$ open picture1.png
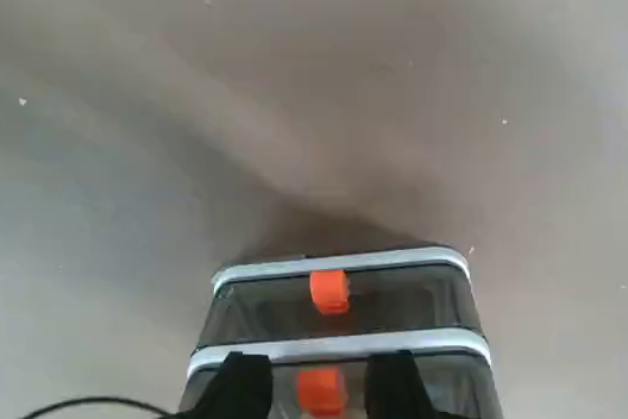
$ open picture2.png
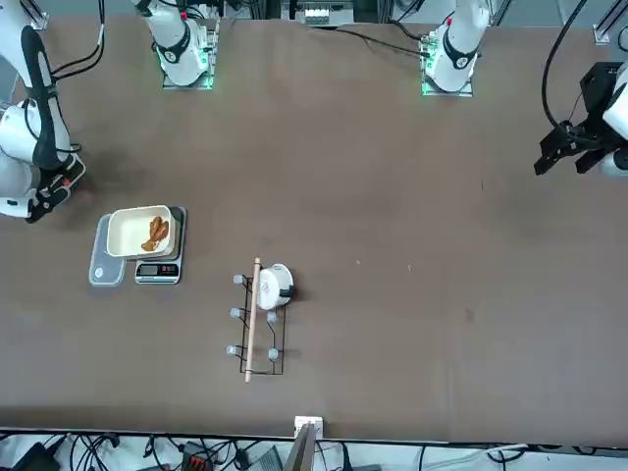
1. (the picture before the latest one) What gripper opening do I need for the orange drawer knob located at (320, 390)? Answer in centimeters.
Best guess: 1.7 centimetres.
